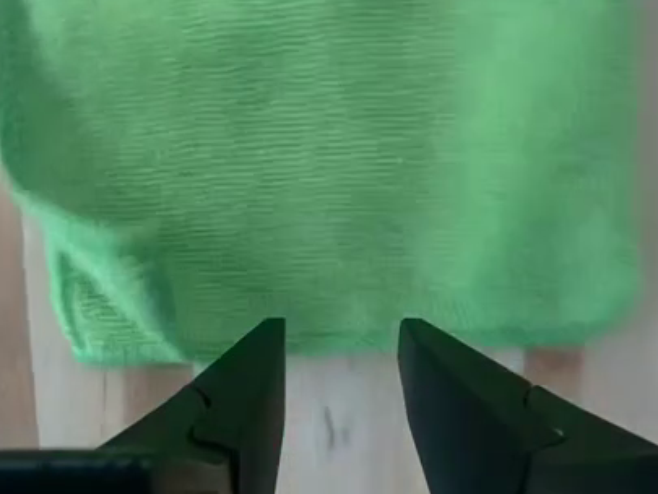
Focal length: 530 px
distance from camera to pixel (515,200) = 127 millimeters.
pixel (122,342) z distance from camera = 129 millimeters.
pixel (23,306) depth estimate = 141 millimeters.
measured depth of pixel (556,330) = 133 millimeters.
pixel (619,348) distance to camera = 148 millimeters.
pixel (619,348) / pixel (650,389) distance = 16 millimeters.
